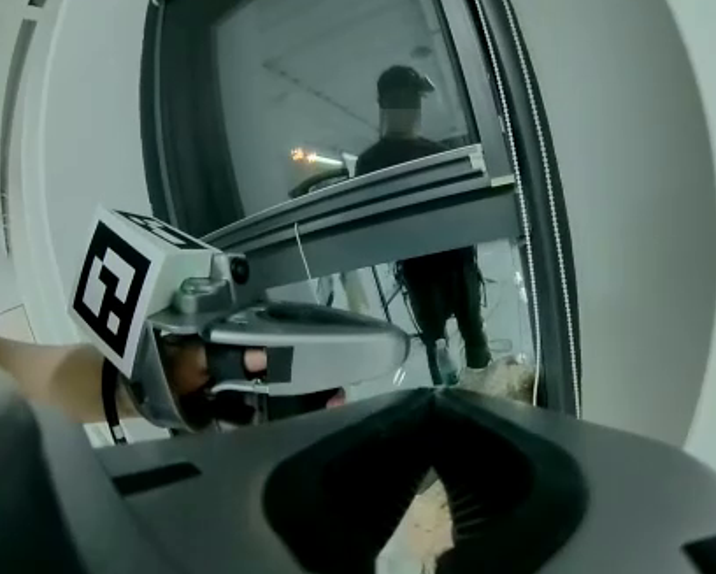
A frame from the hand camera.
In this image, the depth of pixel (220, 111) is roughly 475 mm.
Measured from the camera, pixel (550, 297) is 278 mm away.
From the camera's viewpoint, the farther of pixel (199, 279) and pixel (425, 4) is pixel (425, 4).
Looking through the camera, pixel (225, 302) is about 159 mm away.
